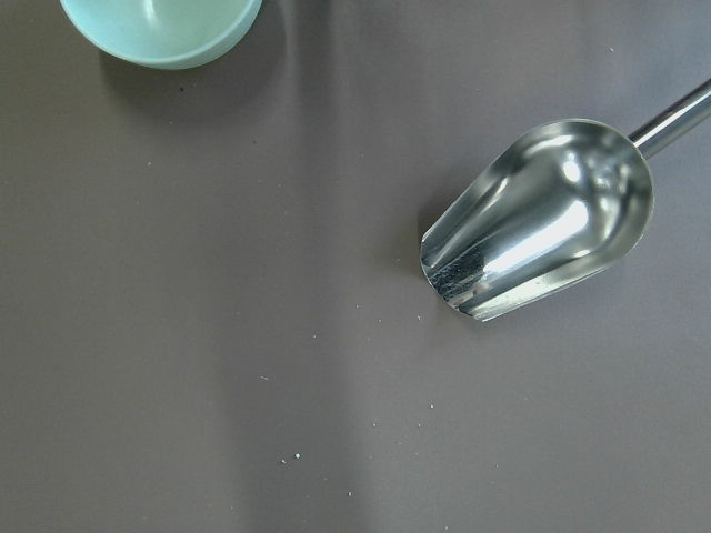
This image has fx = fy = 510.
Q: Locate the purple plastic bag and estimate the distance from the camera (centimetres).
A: I can't see the purple plastic bag here.
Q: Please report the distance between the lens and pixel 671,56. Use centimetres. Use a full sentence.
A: From where the picture was taken, pixel 671,56 is about 34.7 cm away.
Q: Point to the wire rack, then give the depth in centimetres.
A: I can't tell, because I don't see any wire rack.
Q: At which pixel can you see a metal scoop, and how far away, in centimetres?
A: 539,215, 32.9 cm
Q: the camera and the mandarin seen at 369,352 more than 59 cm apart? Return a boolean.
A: I don't see any mandarin in this image.
